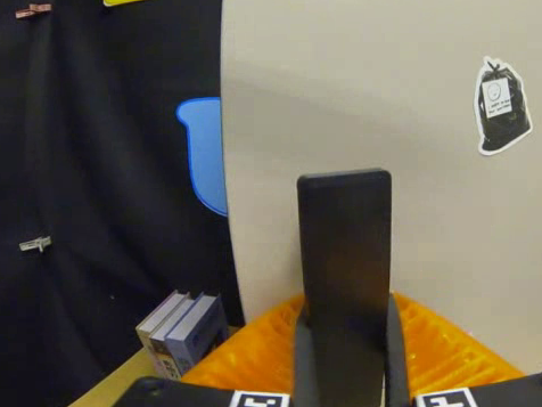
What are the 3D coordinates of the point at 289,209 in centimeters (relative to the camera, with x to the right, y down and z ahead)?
(0.8, 0.3, 15.4)

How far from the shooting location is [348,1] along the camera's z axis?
131 millimetres

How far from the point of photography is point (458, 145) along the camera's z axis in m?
0.151

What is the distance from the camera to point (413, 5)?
131 mm

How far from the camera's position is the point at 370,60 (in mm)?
139

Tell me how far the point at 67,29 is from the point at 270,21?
0.927m

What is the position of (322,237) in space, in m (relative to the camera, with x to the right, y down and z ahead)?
(0.017, 0.013, 0.124)

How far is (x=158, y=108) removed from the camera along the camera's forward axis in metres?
0.782

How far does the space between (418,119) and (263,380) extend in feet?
0.430

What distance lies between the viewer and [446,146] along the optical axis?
0.495 feet

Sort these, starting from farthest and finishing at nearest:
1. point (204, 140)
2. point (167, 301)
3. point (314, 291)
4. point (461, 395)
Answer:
point (204, 140), point (167, 301), point (314, 291), point (461, 395)

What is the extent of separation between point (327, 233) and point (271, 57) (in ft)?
0.264

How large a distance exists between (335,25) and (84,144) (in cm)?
84.1

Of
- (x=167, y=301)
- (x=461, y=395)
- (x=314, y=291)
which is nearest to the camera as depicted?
(x=461, y=395)

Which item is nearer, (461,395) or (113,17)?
(461,395)

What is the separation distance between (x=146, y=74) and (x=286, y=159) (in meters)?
0.746

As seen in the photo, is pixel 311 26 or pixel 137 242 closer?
pixel 311 26

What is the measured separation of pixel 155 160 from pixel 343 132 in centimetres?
73.2

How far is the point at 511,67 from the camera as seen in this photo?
0.139 metres

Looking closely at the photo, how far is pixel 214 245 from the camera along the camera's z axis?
826mm

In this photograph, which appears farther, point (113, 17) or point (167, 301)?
point (113, 17)

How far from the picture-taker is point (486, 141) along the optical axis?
0.494 ft

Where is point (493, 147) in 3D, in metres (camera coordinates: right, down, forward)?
(0.104, -0.027, 0.151)
